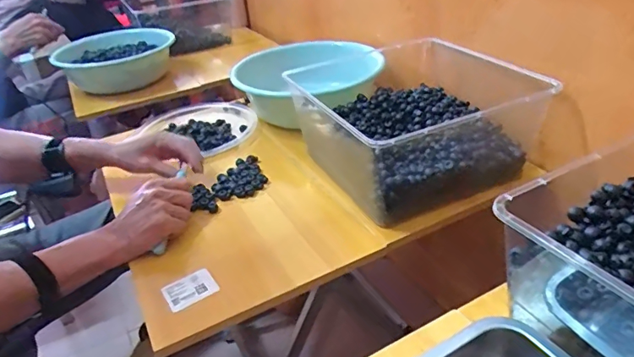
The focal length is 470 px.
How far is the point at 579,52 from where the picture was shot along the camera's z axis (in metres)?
0.609

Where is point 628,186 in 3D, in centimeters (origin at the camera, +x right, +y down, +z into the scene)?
(32.1, 0.8, 48.6)

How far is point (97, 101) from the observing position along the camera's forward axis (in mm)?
1120

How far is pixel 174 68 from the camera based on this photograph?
1.360m

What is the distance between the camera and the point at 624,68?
22.20 inches

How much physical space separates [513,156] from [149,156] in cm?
55.7

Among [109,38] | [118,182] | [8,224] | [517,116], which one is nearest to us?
[517,116]

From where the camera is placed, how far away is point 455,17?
32.13 inches

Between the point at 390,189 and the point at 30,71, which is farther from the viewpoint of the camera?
the point at 30,71

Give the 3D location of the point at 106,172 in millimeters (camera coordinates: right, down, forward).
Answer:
(-345, -10, 771)

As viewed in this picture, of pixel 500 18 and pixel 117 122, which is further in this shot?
pixel 117 122

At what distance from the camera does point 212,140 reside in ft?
2.827

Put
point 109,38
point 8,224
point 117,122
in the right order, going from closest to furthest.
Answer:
point 8,224 < point 109,38 < point 117,122

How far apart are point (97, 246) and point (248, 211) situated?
0.707 ft

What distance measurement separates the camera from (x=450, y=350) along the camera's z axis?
0.412 metres

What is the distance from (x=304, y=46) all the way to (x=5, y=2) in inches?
65.88

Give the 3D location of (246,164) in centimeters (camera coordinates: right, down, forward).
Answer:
(-12.0, -2.4, 80.2)

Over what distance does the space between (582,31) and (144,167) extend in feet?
2.179

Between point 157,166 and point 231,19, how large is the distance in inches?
40.31

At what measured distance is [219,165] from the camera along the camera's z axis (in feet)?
2.686

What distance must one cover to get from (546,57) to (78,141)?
717 millimetres

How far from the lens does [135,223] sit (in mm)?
627

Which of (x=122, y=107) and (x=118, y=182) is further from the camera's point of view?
(x=122, y=107)
